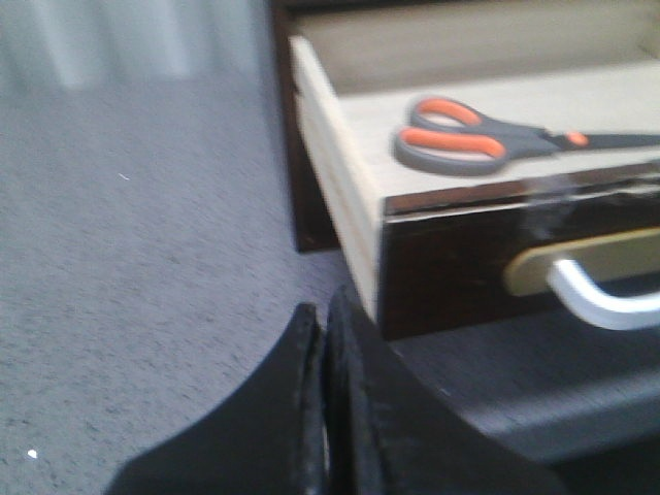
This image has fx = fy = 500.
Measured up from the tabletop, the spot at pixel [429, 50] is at 15 cm.
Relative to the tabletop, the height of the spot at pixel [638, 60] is 12 cm.
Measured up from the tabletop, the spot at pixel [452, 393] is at 0 cm.
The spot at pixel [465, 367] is 0 cm above the tabletop.
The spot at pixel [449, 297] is 12 cm above the tabletop.
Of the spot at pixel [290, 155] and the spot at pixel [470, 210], the spot at pixel [470, 210] is higher.
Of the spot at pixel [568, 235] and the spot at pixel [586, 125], the spot at pixel [586, 125] is lower.
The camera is 28 cm above the tabletop.
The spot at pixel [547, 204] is 16 cm above the tabletop.
